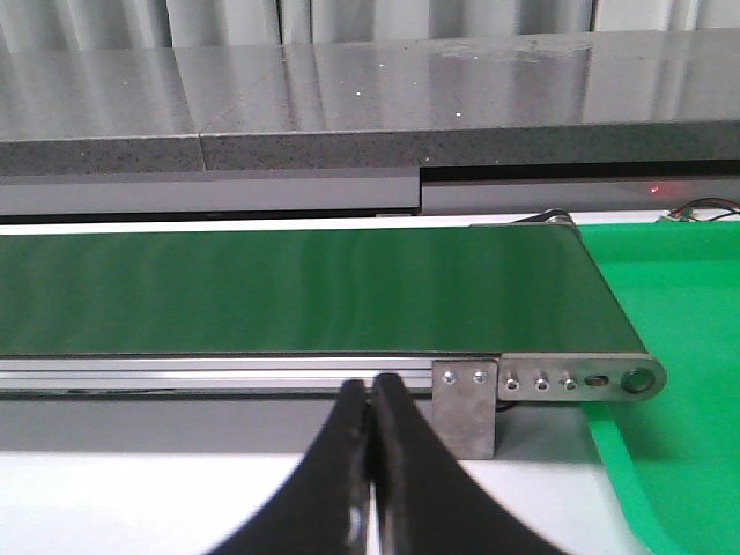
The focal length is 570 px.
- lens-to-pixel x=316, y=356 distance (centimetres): 29.8
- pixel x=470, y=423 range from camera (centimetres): 31.0
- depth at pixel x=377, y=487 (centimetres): 9.2
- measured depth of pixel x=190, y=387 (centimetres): 31.1
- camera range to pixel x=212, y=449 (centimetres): 33.8
